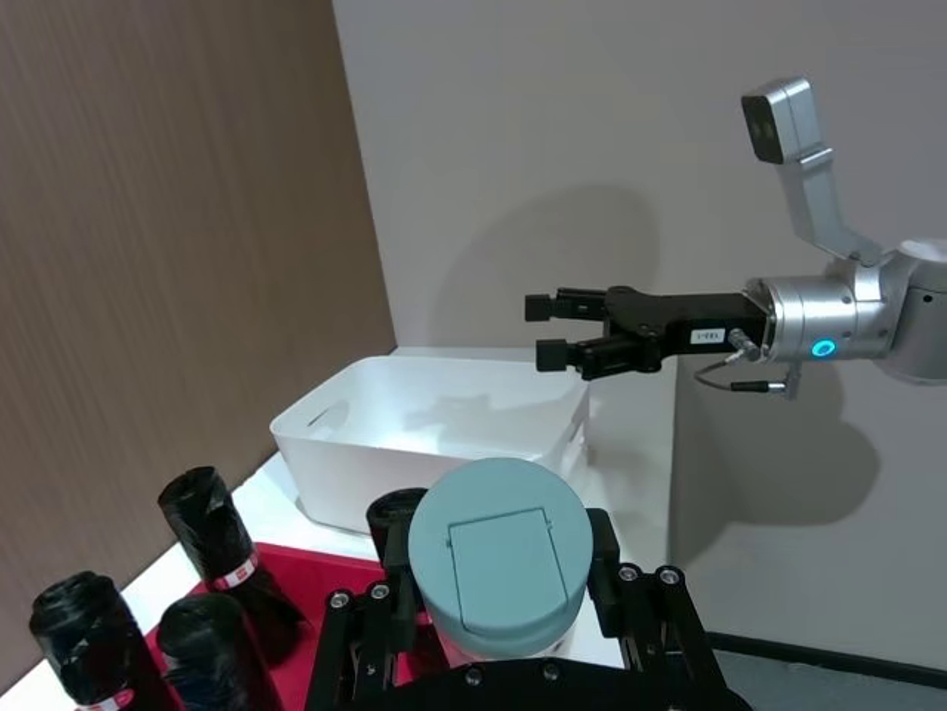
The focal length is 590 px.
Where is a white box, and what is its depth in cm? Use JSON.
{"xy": [392, 421], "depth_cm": 74.3}
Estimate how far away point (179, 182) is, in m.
0.62
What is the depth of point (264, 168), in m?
0.74
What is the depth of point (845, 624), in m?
1.06
